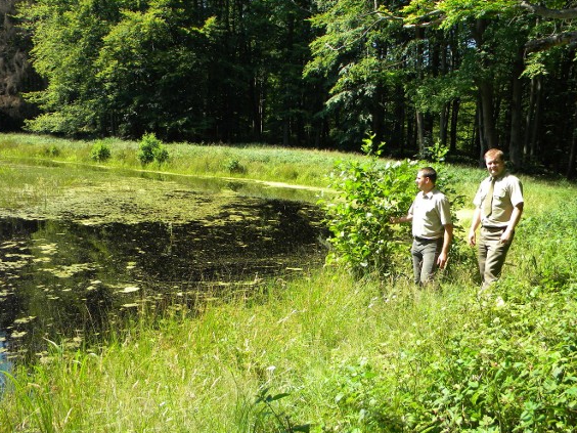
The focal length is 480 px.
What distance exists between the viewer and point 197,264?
7.90 meters

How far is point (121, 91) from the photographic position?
36.8m

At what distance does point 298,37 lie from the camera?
40.6 meters

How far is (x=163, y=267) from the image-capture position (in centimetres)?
760

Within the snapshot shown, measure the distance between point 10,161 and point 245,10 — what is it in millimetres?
25190

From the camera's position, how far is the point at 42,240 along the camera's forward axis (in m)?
8.84

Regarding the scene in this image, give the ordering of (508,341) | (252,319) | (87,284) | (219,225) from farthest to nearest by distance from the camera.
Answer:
1. (219,225)
2. (87,284)
3. (252,319)
4. (508,341)

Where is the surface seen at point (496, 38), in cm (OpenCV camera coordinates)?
(854, -731, 1977)

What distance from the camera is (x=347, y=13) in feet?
73.8

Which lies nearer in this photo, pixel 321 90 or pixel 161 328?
pixel 161 328

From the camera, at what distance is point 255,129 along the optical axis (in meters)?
41.9

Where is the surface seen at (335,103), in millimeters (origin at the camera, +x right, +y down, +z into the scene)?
(3157, -7643, 32675)

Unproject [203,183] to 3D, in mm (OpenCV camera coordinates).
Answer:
(-3366, -1291, 18956)

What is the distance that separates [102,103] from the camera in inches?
1453

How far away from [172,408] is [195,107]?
3719 cm

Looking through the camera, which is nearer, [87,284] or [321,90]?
[87,284]

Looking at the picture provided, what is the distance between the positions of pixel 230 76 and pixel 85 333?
37629 mm

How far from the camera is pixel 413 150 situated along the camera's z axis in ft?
123

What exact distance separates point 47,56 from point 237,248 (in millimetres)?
35880

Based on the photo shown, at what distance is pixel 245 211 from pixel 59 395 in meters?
9.68

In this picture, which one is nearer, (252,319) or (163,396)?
(163,396)

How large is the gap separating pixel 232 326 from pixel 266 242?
16.4 feet

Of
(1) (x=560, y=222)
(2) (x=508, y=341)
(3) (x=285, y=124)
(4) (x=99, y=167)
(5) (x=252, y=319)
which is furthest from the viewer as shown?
(3) (x=285, y=124)
